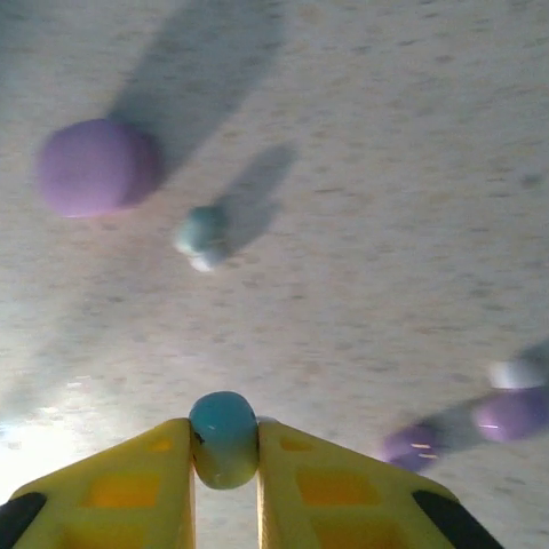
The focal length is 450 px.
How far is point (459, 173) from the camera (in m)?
0.148
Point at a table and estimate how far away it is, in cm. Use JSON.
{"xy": [402, 172], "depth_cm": 15.6}
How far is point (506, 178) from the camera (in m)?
0.141
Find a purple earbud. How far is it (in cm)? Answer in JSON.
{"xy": [510, 412], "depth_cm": 13.7}
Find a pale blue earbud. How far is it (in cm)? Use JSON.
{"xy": [225, 426], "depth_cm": 8.3}
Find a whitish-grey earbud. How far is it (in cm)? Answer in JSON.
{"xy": [201, 237], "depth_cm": 18.6}
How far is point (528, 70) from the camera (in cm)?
13.5
